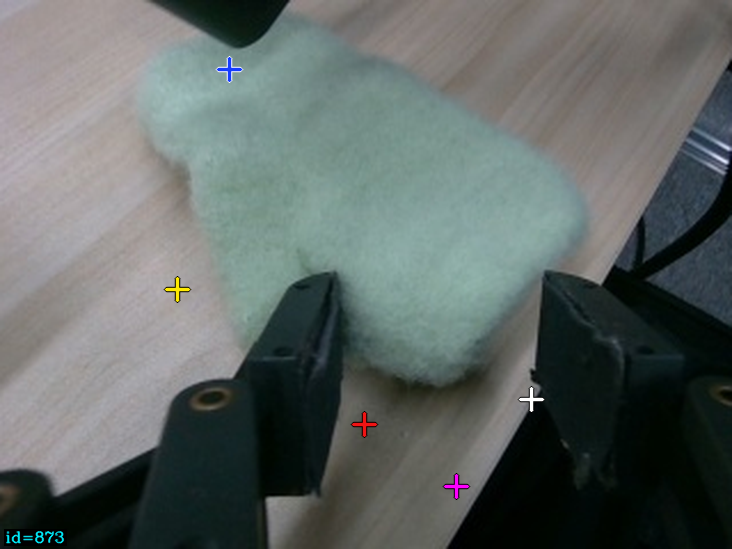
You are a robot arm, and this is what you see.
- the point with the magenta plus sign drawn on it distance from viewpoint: 108 millimetres
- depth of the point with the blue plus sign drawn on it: 118 millimetres
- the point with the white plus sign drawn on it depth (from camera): 117 millimetres
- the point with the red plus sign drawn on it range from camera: 113 millimetres
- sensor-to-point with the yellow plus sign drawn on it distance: 125 millimetres
